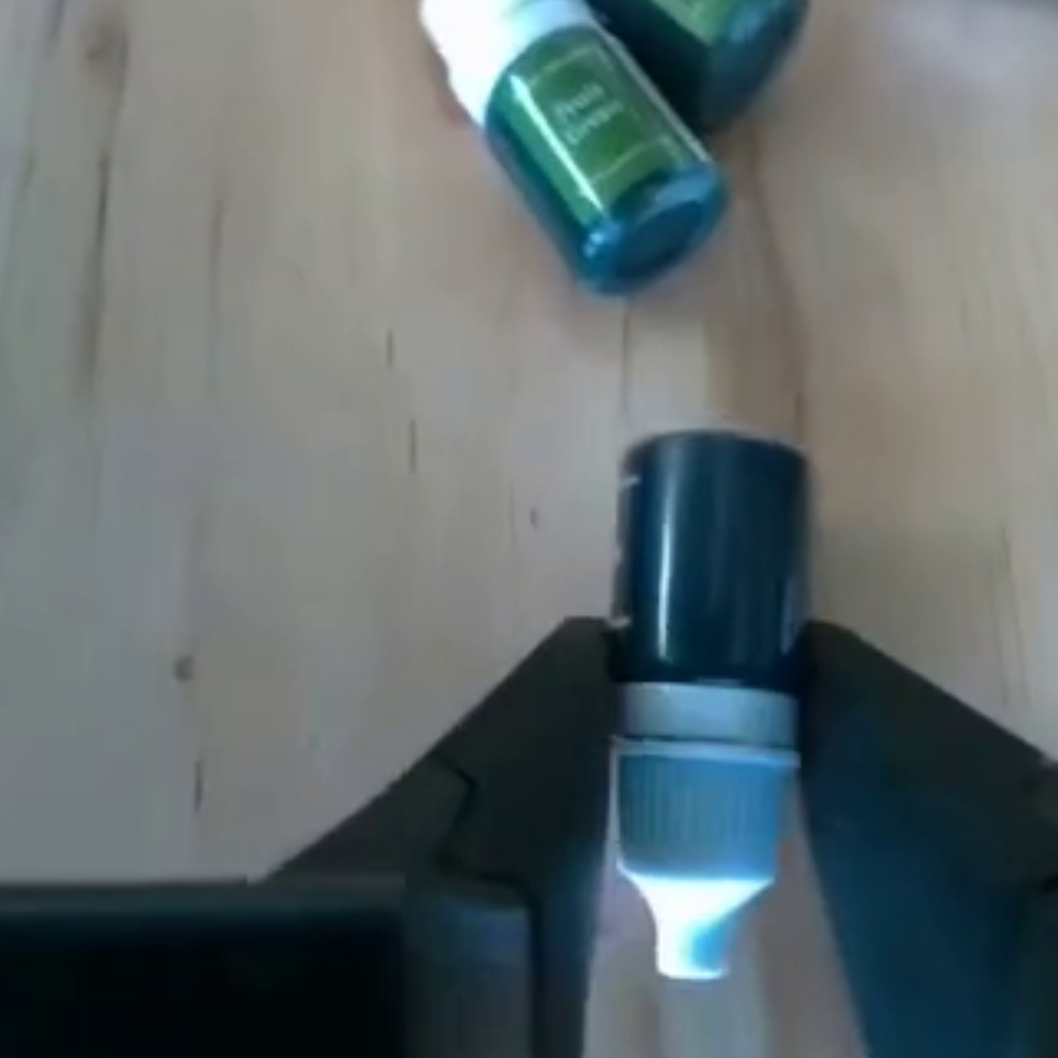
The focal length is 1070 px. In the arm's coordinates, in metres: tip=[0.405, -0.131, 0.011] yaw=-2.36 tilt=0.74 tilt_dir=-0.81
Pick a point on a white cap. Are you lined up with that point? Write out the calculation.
White cap: at (703, 812)
Spot straight below the gripper: (722, 678)
Gap right in the picture ≈ -0.003 m
Gap up in the picture ≈ -0.014 m
Picture right, in the arm's axes = (cos(yaw), sin(yaw)) = (cos(-2.36), sin(-2.36)) = (-0.710, -0.704)
Picture up, in the arm's axes = (-sin(yaw), cos(yaw)) = (0.704, -0.710)
Move = gap right × picture right + gap up × picture up = -0.003 × (-0.710, -0.704) + (-0.014) × (0.704, -0.710) = (-0.008, 0.012) m
New position = tip + move = (0.405, -0.131) + (-0.008, 0.012) = (0.397, -0.119) m
Distance to move = √((-0.008)² + 0.012²) = 0.014 m
Lined up (within 0.02 m)? 0.014 < 0.02, so yes
